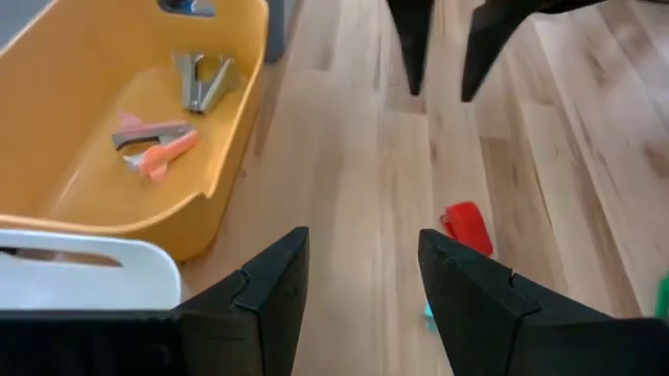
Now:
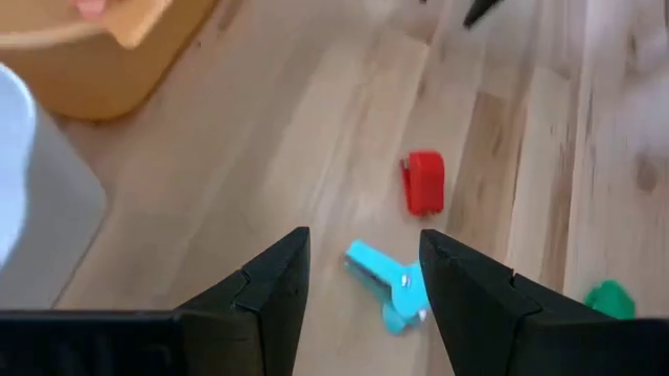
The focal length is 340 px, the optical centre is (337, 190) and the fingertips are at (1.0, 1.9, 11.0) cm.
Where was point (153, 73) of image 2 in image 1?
[220, 208]
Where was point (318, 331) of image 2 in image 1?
out of view
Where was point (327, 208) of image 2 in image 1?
[393, 275]
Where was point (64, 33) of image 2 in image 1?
[178, 206]
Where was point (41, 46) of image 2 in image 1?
[163, 219]
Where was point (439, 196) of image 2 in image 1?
[485, 239]
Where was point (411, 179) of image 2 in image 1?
[454, 230]
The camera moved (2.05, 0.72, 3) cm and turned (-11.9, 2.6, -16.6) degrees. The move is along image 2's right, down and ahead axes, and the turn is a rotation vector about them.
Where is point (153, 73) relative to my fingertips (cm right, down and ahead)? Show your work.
Match in image 1: (220, 208)
Lens distortion: small
With the camera's turn undone = (220, 208) rotated by (11.9, -2.6, 16.6) degrees = (210, 100)
Disparity in x = 210 − 153 = 57 px
Pixels from centre = 210 − 337 = -127 px
Depth = (focal length × move right − pixels from centre × move ahead) / disparity = (340 × 2.05 − (-127) × 3) / 57 = (697 − (-381)) / 57 = 1078 / 57 = 18.9 cm
Right of the camera ≈ -10.4 cm
Down from the camera ≈ -6.6 cm
From the fingertips = (right, down, depth) − fingertips = (-10.4, -6.6, 18.9) − (1.0, 1.9, 11.0) = (-11.4, -8.5, 7.9) cm
Between the fingers? no
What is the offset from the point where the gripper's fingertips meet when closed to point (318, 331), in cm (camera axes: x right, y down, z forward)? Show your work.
Match in image 1: out of view, so can't triangulate
Depth by eye ≈ 17.7 cm
Right of the camera = (x − centre x) × depth / focal length = (318 − 337) × 17.7 / 340 = -1.0 cm
Down from the camera = (y − centre y) × depth / focal length = (331 − 190) × 17.7 / 340 = 7.3 cm
From the fingertips = (right, down, depth) − fingertips = (-1.0, 7.3, 17.7) − (1.0, 1.9, 11.0) = (-2.0, 5.4, 6.7) cm
Between the fingers? no
